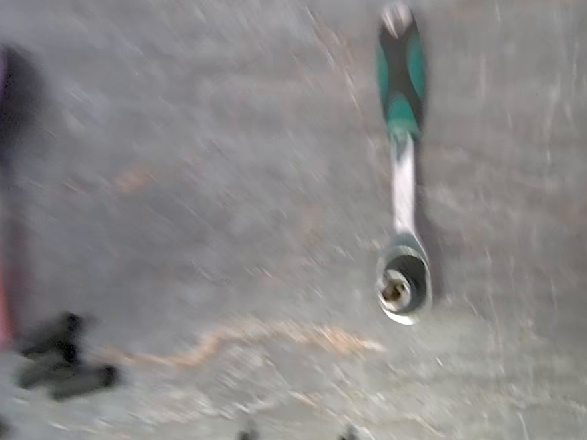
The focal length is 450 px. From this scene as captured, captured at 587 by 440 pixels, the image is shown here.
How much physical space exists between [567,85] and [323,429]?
0.204 m

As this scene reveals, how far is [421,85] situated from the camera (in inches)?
9.28

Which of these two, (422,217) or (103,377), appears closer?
(422,217)

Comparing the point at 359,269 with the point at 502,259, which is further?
the point at 359,269

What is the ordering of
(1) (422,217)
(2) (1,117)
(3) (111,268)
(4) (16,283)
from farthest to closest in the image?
(2) (1,117)
(4) (16,283)
(3) (111,268)
(1) (422,217)

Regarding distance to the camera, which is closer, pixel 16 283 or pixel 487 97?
pixel 487 97

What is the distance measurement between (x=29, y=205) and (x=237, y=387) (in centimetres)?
19.0

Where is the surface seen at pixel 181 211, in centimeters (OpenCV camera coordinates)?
(-6.4, -0.4, 28.3)

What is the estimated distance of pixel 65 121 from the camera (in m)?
0.337

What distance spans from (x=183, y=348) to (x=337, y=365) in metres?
0.091

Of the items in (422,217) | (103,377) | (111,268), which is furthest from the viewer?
(111,268)

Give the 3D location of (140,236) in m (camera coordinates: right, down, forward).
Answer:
(-0.089, 0.010, 0.290)

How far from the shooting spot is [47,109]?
1.135 ft

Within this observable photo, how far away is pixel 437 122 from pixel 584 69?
0.253ft

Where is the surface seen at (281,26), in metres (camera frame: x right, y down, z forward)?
(-0.004, -0.110, 0.288)

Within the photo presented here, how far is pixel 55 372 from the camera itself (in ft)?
0.935

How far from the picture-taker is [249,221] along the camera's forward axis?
264mm

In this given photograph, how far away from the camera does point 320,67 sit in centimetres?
27.0

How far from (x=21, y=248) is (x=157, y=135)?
0.374 feet

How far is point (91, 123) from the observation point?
0.328 meters

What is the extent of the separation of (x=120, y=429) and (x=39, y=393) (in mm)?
62

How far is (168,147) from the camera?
298 millimetres

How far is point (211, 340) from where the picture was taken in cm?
25.5
